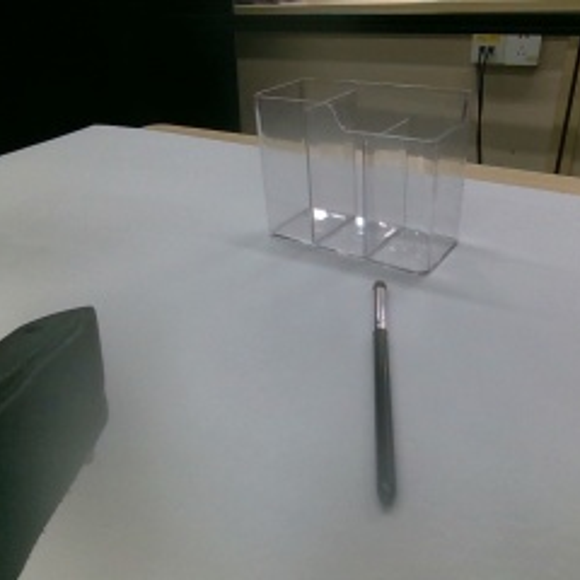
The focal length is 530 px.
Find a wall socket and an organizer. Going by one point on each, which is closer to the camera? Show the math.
Wall socket: pixel (513, 49), depth ≈ 135.4 cm
Organizer: pixel (363, 141), depth ≈ 30.4 cm
Compare the depths: 30.4 < 135.4
Answer: organizer
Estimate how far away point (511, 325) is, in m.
0.28
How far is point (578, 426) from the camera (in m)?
0.22
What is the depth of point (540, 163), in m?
1.48
